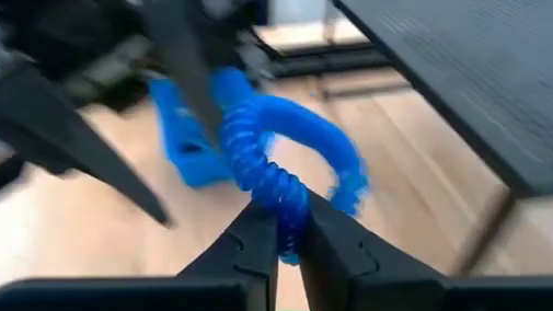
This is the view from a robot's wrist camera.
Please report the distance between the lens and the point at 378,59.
Around 57.0 cm.
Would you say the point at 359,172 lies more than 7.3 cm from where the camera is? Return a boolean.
True
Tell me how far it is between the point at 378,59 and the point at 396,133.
Around 16.2 cm.
